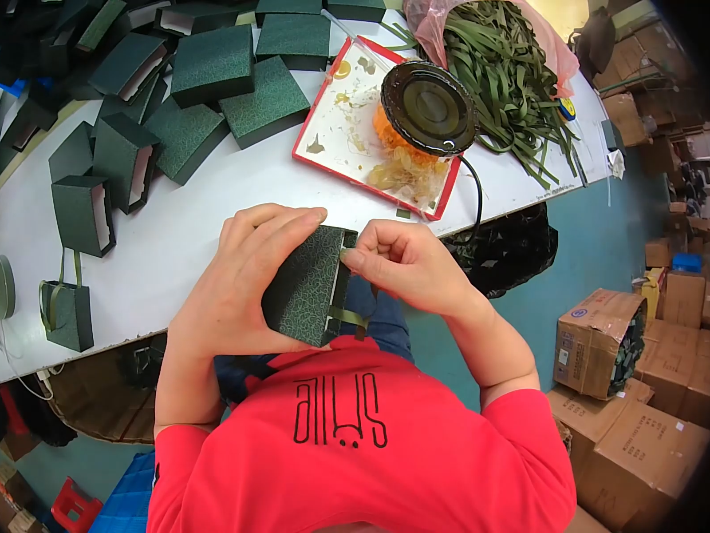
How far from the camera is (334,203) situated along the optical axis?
1.022ft

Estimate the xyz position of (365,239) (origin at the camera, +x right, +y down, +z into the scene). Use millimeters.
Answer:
(9, -23, 232)

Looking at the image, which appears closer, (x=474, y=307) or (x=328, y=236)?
(x=328, y=236)

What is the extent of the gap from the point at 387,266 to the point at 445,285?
5.3cm

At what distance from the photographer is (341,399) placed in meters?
0.238

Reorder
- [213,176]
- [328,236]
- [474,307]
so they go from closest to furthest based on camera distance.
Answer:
[328,236], [474,307], [213,176]

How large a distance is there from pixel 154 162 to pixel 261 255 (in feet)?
0.668

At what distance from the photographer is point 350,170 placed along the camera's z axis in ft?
1.008

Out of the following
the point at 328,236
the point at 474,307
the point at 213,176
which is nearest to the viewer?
the point at 328,236

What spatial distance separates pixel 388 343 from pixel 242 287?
0.326 metres

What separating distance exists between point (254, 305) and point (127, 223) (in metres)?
0.240

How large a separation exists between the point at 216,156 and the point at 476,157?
1.160 ft

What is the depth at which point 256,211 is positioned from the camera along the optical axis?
204 mm

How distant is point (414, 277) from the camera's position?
21.6cm

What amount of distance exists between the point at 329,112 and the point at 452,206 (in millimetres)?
199

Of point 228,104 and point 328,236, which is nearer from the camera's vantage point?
point 328,236

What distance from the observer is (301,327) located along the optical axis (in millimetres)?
207

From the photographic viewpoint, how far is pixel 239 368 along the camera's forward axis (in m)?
0.401

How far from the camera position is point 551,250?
2.494 feet

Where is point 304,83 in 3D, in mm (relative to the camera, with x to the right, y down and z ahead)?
(-59, -237, 290)

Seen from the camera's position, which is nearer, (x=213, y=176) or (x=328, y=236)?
(x=328, y=236)

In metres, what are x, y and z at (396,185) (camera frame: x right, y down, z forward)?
(0.049, -0.094, 0.306)

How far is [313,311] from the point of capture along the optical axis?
7.99 inches
